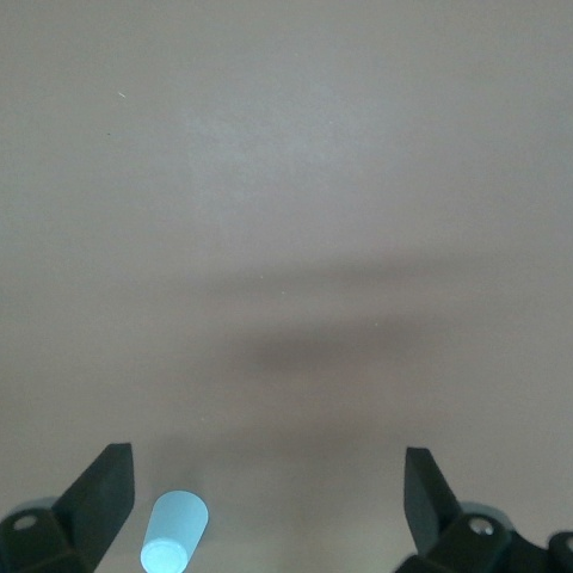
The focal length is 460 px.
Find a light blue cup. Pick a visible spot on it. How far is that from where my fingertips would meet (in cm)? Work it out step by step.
Where the fingertips would meet: at (273, 456), depth ≈ 16.4 cm
Light blue cup: at (173, 533), depth ≈ 54.9 cm
Forward = object depth − fingertip depth = 54.9 − 16.4 = 38.5 cm
Right of the fingertips ≈ -14.5 cm
Down from the fingertips ≈ 23.3 cm
Distance = √(forward² + right² + down²) = √(38.5² + (-14.5)² + 23.3²) = 47.3 cm
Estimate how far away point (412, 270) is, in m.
0.569
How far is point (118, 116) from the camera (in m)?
0.528
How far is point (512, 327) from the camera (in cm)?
58.5
